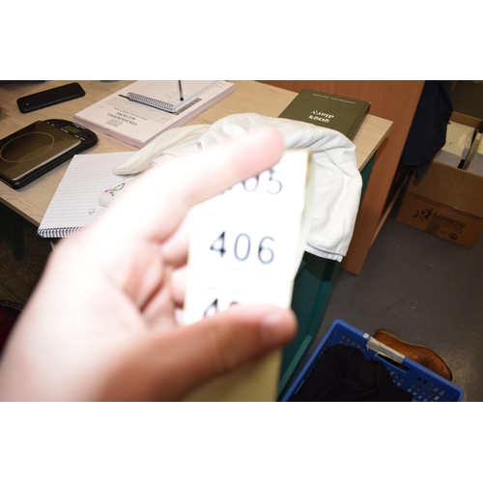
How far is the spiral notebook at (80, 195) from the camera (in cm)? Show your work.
Edges: (37, 234), (134, 151)
True size parallel to the image plane ~ 30.1 cm
Size in the image = sqrt((134 - 37)**2 + (234 - 151)**2) = 128 px
Focal length ~ 350 px
Depth = focal length * true size / size in the image = 350 * 30.1 / 128 = 82.3 cm
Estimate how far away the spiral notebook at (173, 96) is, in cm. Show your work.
Edges: (126, 96), (220, 82)
True size parallel to the image plane ~ 30.9 cm
Size in the image = sqrt((220 - 126)**2 + (96 - 82)**2) = 95 px
Depth = focal length * true size / size in the image = 350 * 30.9 / 95 = 113.8 cm
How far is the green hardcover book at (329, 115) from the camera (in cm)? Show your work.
Edges: (293, 99), (362, 122)
True size parallel to the image plane ~ 20.5 cm
Size in the image = sqrt((362 - 293)**2 + (122 - 99)**2) = 73 px
Depth = focal length * true size / size in the image = 350 * 20.5 / 73 = 98.3 cm
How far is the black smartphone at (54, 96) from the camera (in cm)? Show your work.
Edges: (18, 107), (82, 88)
True size parallel to the image plane ~ 22.7 cm
Size in the image = sqrt((82 - 18)**2 + (107 - 88)**2) = 67 px
Depth = focal length * true size / size in the image = 350 * 22.7 / 67 = 118.6 cm
